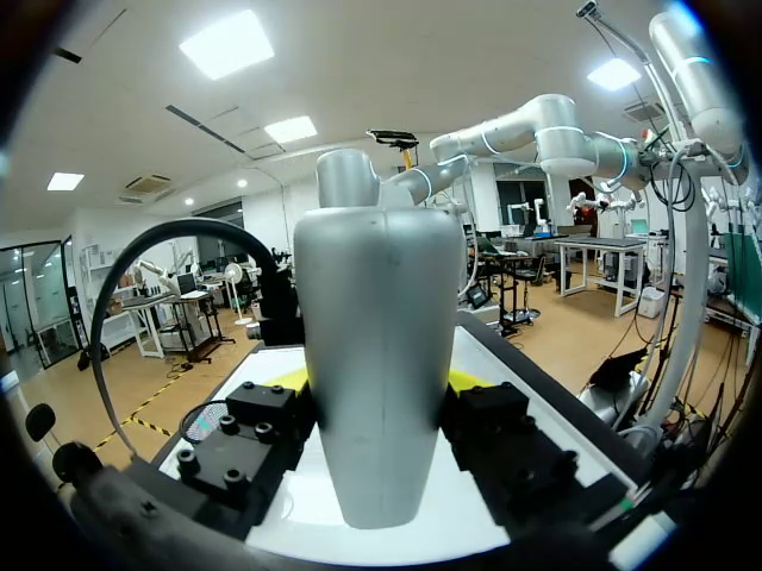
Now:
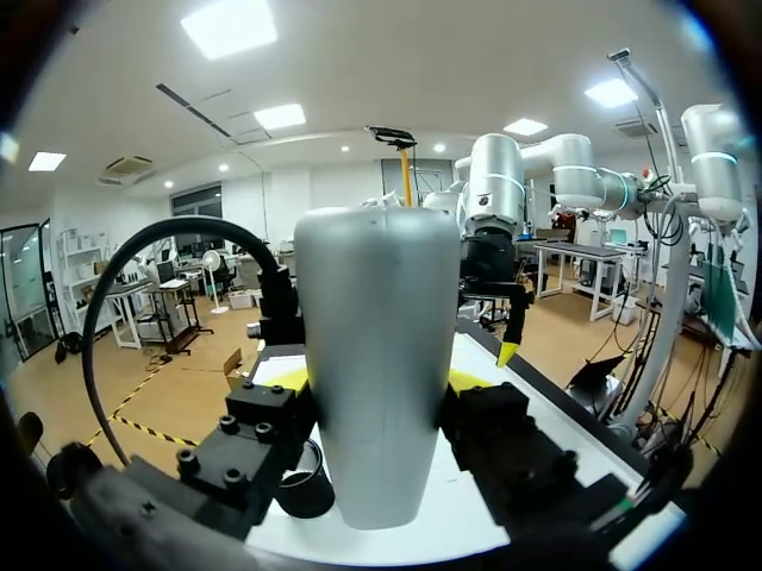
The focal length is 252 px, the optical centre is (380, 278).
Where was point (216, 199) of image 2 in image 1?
[237, 214]
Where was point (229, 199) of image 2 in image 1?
[250, 214]
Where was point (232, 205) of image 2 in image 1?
[254, 219]
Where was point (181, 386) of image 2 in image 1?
[199, 391]
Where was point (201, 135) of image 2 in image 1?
[216, 152]
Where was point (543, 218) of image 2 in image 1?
[563, 214]
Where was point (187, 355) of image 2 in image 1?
[208, 363]
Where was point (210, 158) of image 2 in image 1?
[227, 175]
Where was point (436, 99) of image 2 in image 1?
[442, 100]
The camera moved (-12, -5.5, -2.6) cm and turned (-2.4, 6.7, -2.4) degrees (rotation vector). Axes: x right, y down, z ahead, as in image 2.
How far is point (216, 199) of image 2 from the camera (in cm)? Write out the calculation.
In image 1: (237, 214)
Lens distortion: too large to triangulate
Estimated depth ≈ 459.4 cm
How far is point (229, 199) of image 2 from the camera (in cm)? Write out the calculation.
In image 1: (250, 214)
Lens distortion: too large to triangulate
Estimated depth ≈ 465.8 cm
